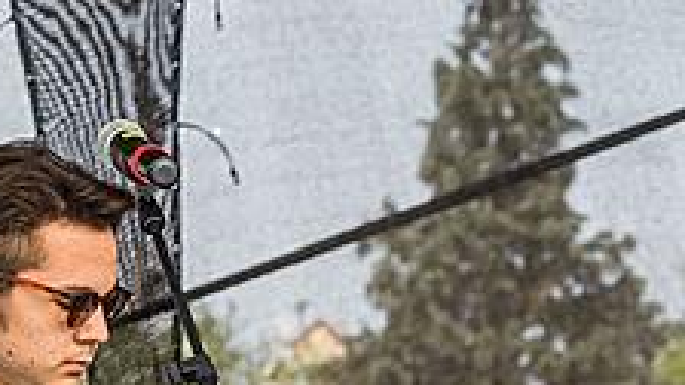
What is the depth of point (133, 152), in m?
5.690
